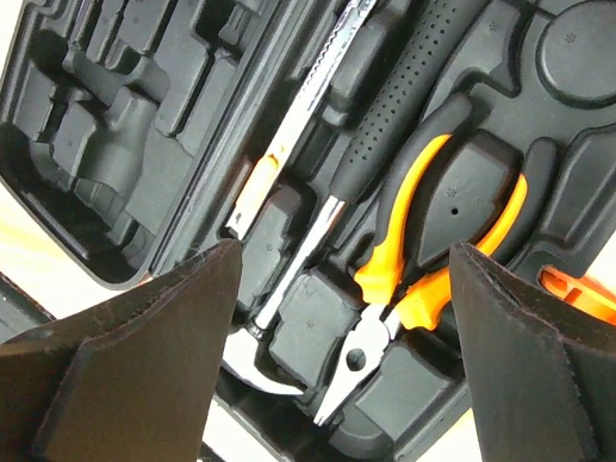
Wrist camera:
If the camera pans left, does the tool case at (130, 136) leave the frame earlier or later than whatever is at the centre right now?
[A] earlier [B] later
B
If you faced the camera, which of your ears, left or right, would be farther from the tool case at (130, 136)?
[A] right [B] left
B
